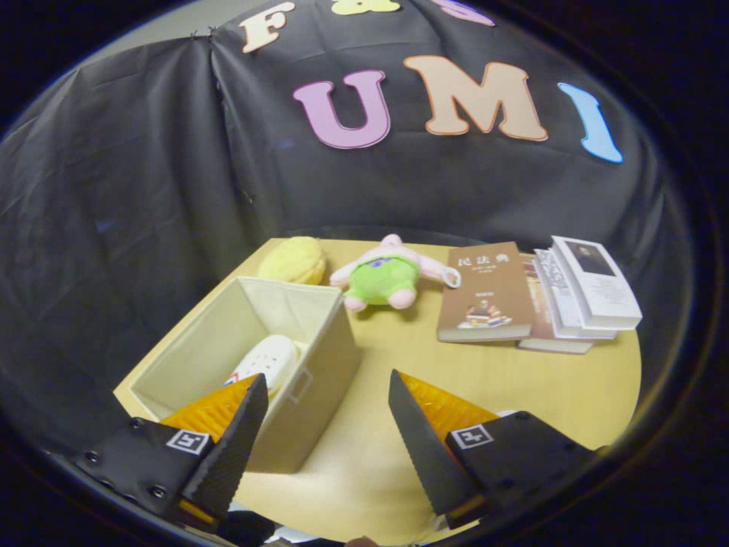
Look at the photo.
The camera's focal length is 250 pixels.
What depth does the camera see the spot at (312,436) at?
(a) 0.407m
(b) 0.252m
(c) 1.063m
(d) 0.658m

b

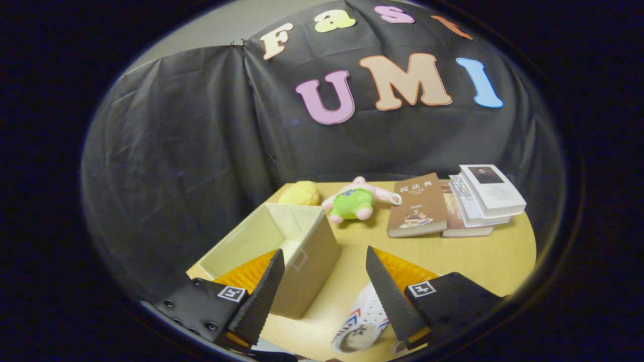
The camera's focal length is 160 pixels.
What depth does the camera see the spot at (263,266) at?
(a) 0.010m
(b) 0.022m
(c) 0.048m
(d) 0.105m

d

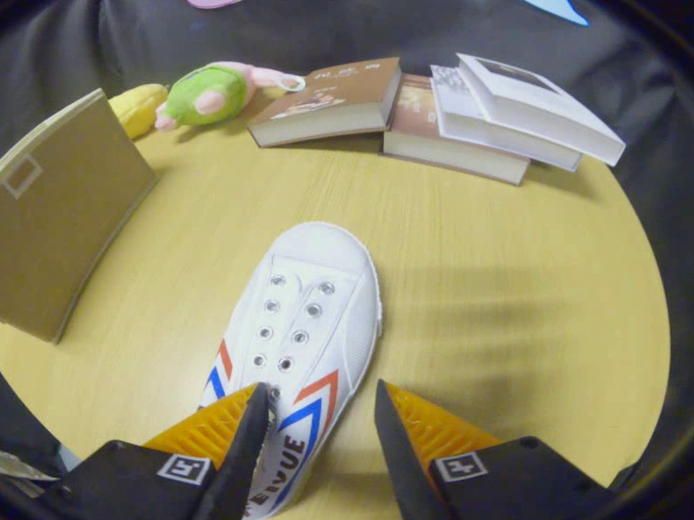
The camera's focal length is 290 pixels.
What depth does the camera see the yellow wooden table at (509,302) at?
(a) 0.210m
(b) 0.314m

a

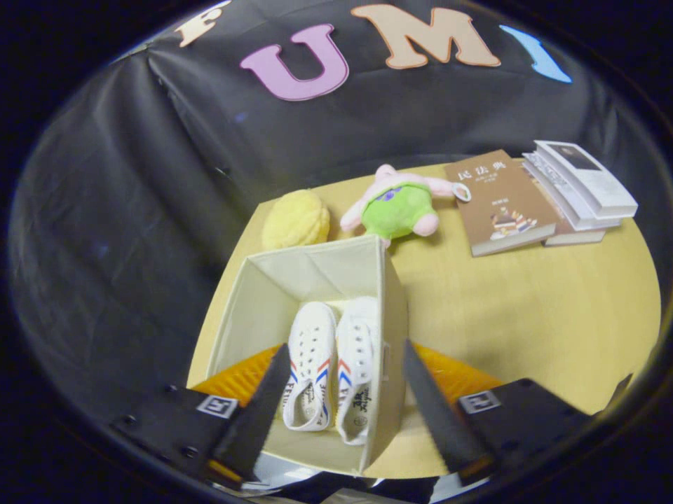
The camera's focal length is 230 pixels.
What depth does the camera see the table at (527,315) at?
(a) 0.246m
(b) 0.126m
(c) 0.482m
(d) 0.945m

a

